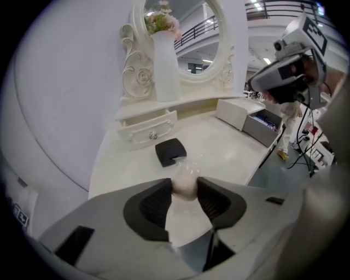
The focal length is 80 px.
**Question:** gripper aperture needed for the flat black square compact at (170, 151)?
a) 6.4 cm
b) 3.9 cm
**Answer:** a)

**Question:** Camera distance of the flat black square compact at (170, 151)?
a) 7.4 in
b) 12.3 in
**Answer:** a)

